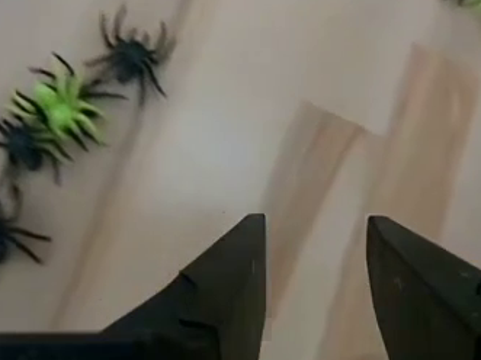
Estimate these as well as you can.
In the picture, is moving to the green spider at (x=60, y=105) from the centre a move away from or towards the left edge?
towards

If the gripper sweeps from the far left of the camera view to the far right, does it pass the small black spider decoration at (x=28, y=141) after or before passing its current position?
before

